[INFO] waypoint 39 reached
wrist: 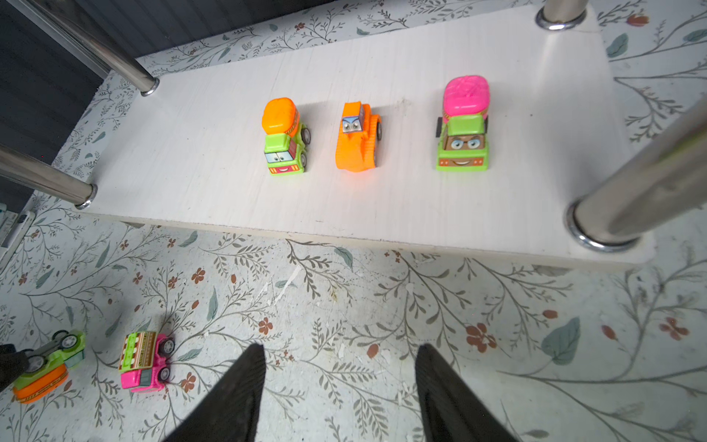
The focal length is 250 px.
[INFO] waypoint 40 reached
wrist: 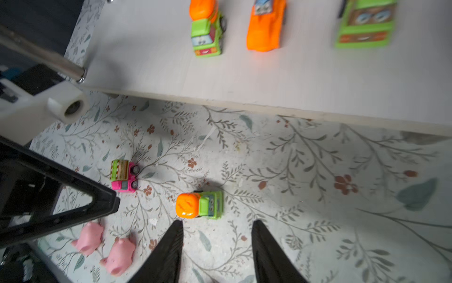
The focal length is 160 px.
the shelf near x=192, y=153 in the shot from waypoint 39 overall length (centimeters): 51
